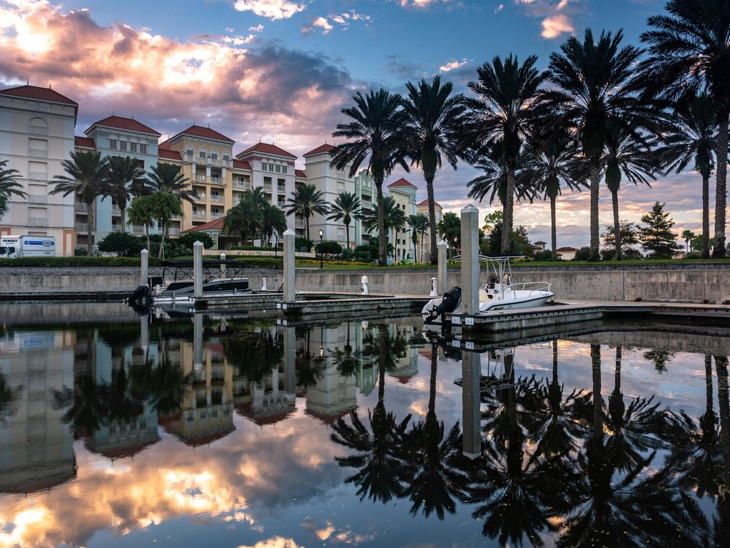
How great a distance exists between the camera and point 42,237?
49483 millimetres

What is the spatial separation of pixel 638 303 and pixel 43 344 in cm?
2429

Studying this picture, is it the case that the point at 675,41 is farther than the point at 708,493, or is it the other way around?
the point at 675,41

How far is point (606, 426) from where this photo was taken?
20.3ft

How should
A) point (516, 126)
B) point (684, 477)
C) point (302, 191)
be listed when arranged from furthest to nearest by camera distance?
point (302, 191), point (516, 126), point (684, 477)

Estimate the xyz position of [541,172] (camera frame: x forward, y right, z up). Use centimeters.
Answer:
(3924, 1512, 864)

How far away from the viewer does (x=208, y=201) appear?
73872 mm

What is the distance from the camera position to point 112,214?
66.0 m

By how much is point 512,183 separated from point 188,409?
2689 cm

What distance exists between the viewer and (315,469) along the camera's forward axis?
5.12 m

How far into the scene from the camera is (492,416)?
6773mm

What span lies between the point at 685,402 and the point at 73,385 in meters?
10.8

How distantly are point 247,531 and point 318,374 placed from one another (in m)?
6.21

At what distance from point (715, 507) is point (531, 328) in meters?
13.7

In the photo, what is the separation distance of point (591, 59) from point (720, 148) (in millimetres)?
8099

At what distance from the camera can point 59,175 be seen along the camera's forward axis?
187 ft

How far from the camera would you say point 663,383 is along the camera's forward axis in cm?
852

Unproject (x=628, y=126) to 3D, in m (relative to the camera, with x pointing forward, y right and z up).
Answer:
(25.94, 14.99, 8.35)

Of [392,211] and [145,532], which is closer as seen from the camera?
[145,532]

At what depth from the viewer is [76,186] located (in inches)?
2029

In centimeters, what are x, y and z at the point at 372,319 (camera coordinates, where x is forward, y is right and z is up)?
(2171, 39, -212)

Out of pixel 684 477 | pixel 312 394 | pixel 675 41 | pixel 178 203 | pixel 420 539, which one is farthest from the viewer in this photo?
pixel 178 203

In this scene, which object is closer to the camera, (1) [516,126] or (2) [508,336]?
(2) [508,336]
